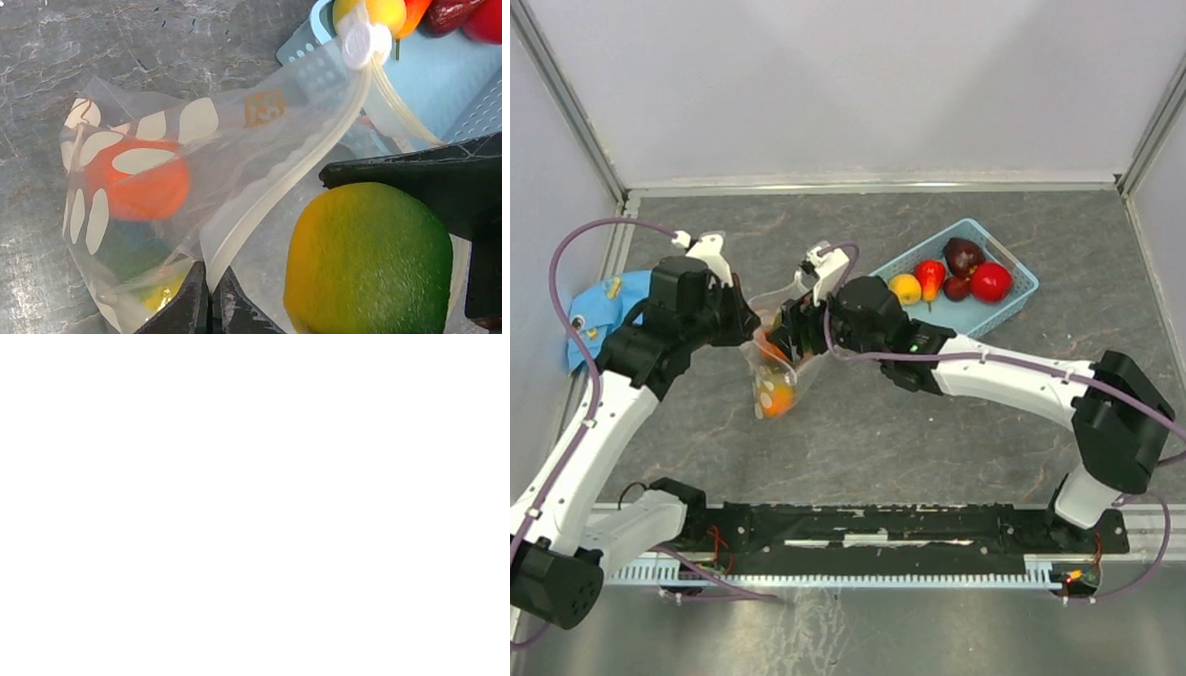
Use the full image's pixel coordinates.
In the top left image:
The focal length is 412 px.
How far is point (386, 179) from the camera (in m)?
0.164
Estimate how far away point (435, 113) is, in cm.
44.6
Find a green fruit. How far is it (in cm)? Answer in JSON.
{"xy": [368, 263], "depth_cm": 13.6}
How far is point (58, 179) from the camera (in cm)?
32.8
